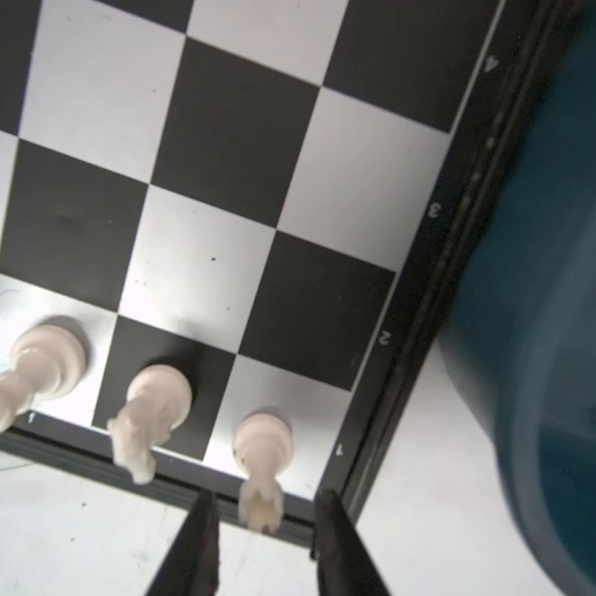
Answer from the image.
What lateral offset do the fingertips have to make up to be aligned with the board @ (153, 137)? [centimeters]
Left 2.7cm

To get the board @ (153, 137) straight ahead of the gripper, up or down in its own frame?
Up

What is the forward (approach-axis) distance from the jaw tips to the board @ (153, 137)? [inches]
2.0in

